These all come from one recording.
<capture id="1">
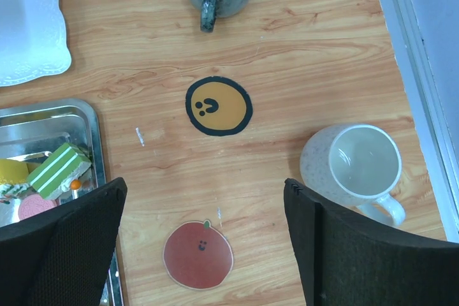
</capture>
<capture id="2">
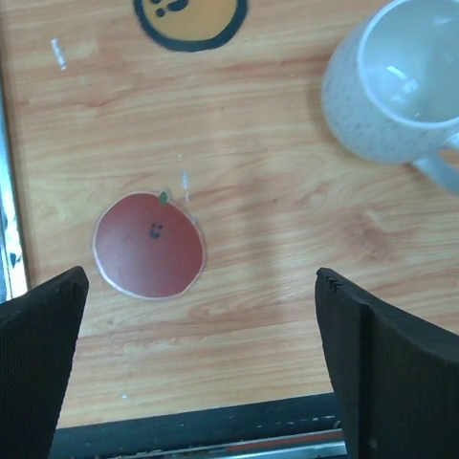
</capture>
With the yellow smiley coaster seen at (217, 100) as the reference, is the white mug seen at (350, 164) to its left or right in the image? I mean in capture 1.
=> Right.
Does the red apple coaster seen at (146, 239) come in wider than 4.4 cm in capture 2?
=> Yes.
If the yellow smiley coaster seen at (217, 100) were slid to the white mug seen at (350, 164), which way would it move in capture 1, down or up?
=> Down.
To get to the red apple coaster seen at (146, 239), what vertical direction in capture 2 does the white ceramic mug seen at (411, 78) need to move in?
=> Down.
